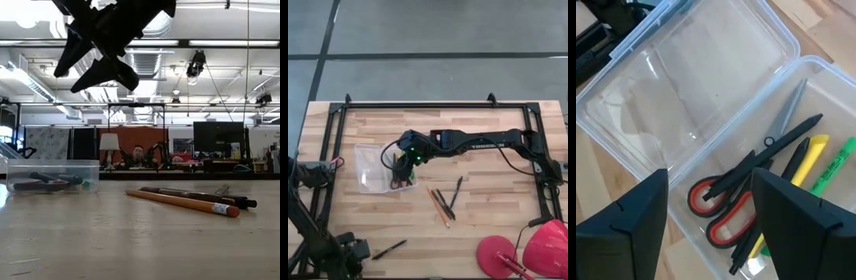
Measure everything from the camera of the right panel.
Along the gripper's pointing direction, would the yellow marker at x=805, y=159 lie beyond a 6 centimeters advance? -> yes
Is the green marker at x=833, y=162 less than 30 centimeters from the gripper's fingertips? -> yes
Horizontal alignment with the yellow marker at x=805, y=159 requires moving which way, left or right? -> Measured against the claw, the yellow marker at x=805, y=159 lies right.
